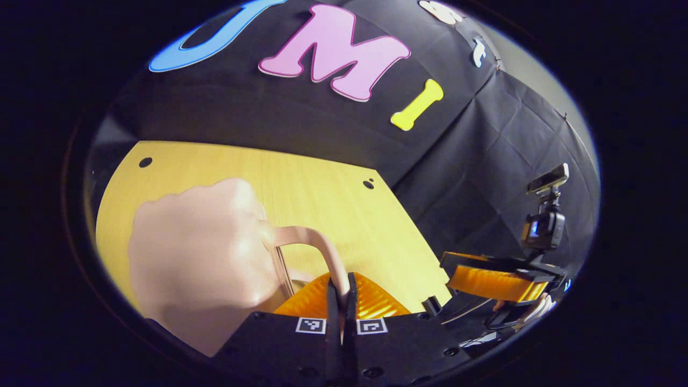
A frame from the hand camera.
**Question:** Please tell me the depth of the spot at <361, 96> as seen from the camera. [cm]
**Answer:** 45.4 cm

**Question:** What depth does the camera see the spot at <442, 209> at (cm)?
**Answer:** 88.2 cm

**Question:** Is the spot at <382, 121> more in the foreground than the spot at <291, 199>? Reply YES or NO.
**Answer:** NO

